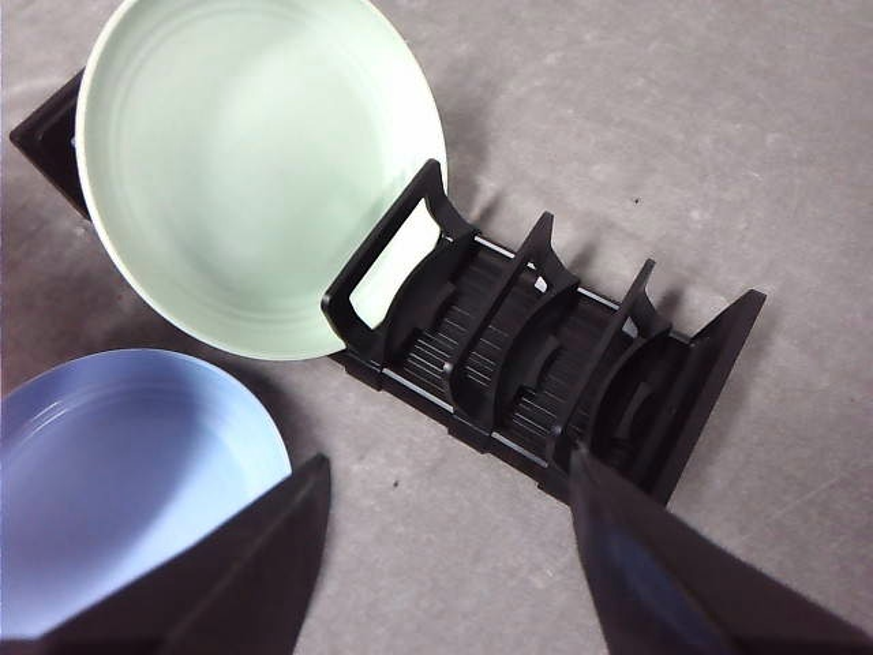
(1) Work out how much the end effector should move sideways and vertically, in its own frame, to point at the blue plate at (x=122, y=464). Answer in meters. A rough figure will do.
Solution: The gripper should go 0.18 m left and 0.12 m down.
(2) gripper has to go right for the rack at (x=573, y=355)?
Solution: yes
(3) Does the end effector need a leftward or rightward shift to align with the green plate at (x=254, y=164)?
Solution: For the green plate at (x=254, y=164), it's left.
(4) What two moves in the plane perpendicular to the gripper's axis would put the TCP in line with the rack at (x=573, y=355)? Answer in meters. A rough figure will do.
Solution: In the tool frame, pointing the fingers straight at the rack at (x=573, y=355) calls for a shift of 0.07 m right and 0.07 m down.
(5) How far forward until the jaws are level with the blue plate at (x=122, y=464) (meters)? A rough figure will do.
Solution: Around 0.18 m to go.
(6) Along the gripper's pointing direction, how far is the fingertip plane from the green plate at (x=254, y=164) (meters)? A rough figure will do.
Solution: 0.23 m in the pointing direction.
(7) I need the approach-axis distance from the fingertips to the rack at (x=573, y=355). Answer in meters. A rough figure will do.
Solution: Roughly 0.22 m.
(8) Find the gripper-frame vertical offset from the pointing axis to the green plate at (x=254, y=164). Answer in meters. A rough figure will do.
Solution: Go 0.03 m up.
